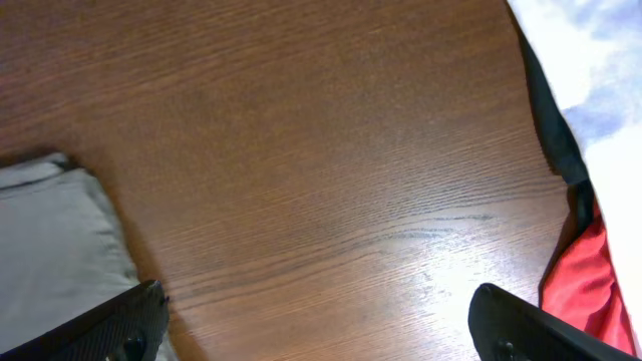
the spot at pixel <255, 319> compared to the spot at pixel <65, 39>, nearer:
the spot at pixel <65, 39>
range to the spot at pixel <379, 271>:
28 centimetres
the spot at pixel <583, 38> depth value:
22 centimetres
